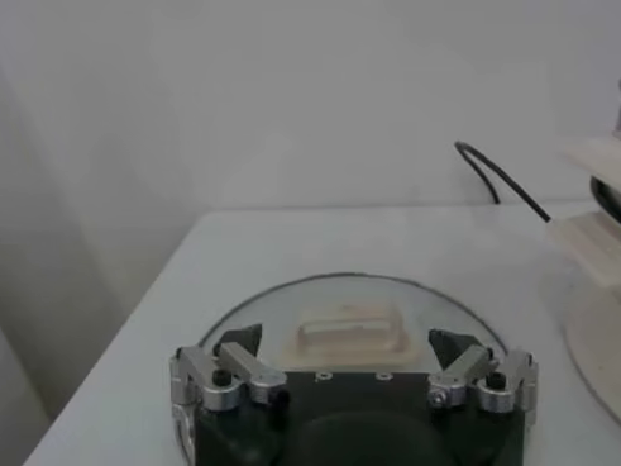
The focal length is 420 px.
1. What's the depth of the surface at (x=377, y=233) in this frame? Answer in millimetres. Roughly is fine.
545
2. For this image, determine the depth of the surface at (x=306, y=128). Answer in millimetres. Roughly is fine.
577
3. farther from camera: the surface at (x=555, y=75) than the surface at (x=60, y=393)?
no
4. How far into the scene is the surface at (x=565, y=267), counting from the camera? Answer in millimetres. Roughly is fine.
454
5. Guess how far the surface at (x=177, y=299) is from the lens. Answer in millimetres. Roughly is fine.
458
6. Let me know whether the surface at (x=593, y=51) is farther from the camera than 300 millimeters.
yes
